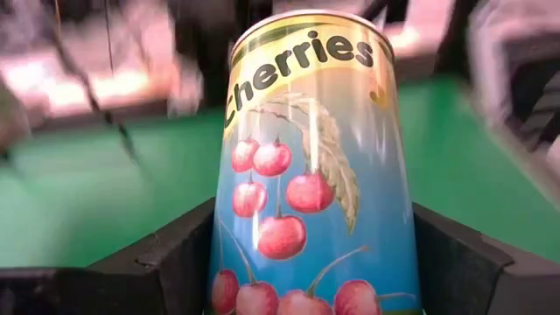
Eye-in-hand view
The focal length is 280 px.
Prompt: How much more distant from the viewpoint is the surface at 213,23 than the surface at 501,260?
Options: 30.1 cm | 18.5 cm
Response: 30.1 cm

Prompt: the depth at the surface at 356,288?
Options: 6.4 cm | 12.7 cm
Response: 6.4 cm

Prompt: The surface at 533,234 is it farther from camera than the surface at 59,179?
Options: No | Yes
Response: No

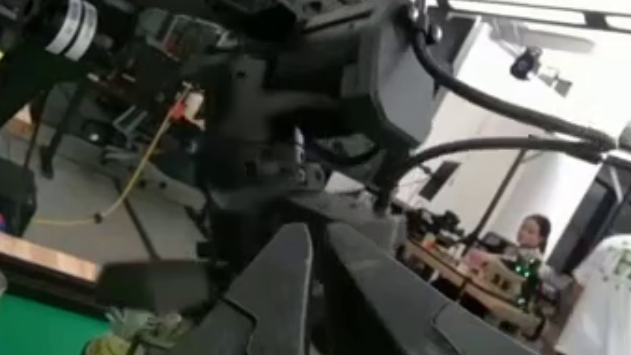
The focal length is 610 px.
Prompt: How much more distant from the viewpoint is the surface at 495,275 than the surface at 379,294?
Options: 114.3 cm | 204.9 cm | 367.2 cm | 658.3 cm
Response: 367.2 cm

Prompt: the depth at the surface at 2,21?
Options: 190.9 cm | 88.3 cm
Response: 190.9 cm

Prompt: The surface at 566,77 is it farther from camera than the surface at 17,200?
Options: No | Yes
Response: Yes

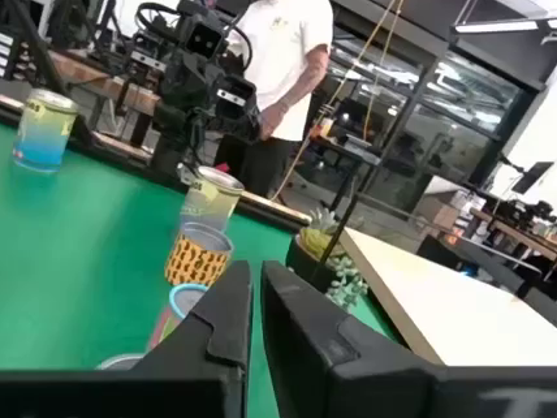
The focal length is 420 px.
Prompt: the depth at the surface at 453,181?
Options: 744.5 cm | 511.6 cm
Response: 511.6 cm

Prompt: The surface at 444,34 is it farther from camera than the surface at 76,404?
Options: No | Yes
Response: Yes

